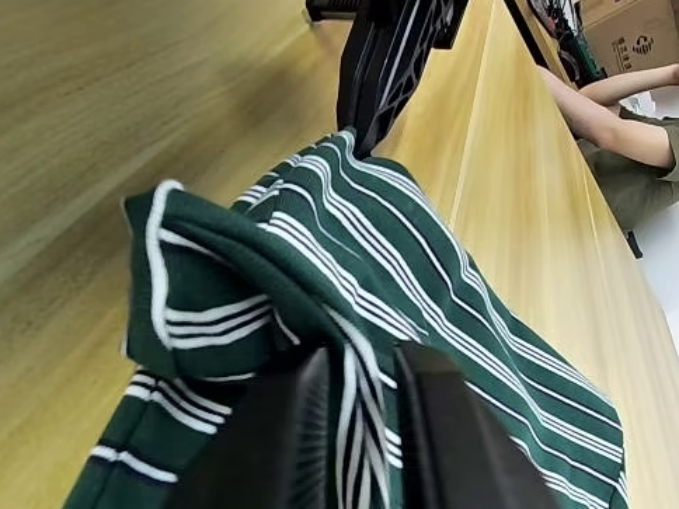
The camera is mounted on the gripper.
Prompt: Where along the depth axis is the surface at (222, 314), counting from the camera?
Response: Approximately 10.8 cm.

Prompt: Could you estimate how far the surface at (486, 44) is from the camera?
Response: It's 57.2 cm away.

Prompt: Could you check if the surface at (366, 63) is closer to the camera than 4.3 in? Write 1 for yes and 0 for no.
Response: 0

